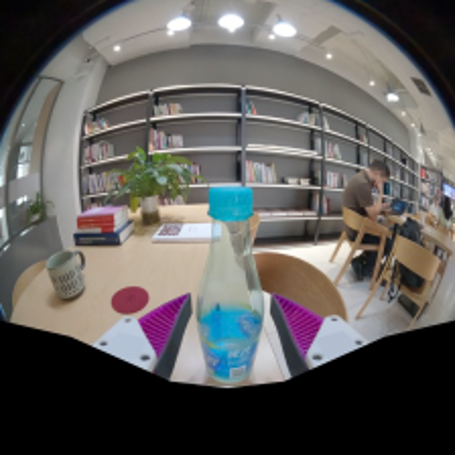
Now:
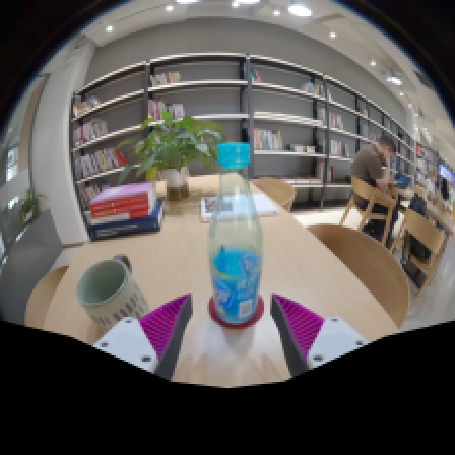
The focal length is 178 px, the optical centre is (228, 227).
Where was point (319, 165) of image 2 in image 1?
[315, 197]
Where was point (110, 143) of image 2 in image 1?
[115, 166]
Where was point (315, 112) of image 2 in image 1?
[312, 143]
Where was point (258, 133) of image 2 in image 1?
[252, 165]
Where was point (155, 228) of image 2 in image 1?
[116, 242]
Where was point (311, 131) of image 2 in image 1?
[308, 162]
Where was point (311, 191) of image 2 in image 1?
[307, 224]
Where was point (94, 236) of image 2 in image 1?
[77, 242]
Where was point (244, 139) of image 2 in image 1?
[238, 171]
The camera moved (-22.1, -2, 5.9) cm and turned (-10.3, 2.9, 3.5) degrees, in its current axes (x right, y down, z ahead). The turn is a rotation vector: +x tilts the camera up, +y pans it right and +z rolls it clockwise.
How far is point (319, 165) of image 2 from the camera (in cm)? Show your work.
In image 1: (315, 197)
Lens distortion: too large to triangulate
Estimated depth ≈ 219.5 cm
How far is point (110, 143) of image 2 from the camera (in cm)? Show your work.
In image 1: (115, 166)
Lens distortion: too large to triangulate
Estimated depth ≈ 163.7 cm
